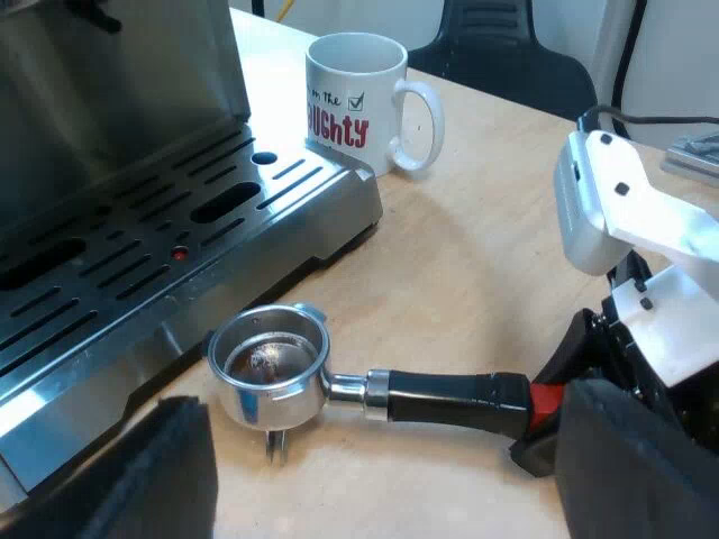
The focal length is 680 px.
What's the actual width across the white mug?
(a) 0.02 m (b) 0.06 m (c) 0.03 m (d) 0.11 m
(d)
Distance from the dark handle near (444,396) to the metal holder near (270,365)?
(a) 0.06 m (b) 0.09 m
(b)
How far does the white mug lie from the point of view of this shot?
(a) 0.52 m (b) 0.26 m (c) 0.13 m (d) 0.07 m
(a)
